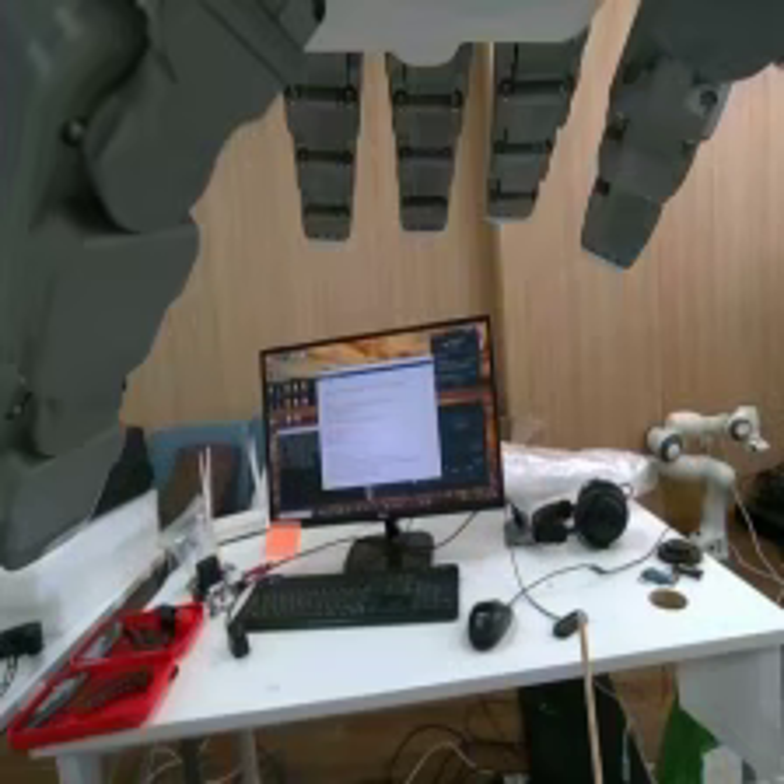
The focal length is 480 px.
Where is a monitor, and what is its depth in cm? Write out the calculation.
Position in the image: (397, 425)
Edge pixels: (266, 455), (500, 437)
Span in the image = √((500 - 266)² + (455 - 437)²) = 235 px
Actual span ≈ 52.2 cm
Depth = focal length × actual span / span in the image = 480 × 52.2 / 235 = 106.6 cm
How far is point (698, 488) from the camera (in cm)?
260.8
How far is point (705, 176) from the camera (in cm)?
249.8
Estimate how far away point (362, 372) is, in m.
1.073
